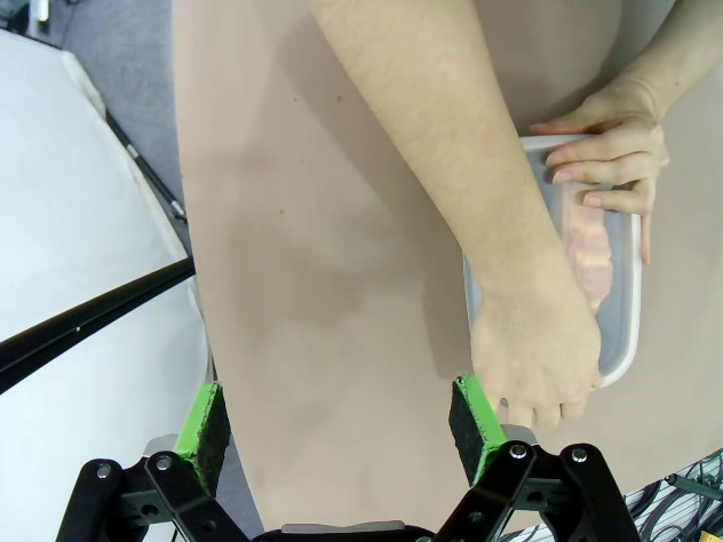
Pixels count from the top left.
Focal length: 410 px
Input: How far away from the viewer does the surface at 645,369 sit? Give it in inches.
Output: approx. 13.7 in
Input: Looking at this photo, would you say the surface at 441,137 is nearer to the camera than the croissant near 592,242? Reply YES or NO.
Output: YES
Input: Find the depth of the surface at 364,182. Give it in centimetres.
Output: approx. 30.7 cm
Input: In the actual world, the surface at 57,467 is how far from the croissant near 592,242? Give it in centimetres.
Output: approx. 81.9 cm
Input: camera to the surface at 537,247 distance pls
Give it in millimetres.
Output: approx. 211 mm
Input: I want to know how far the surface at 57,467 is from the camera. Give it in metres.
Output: approx. 0.523 m
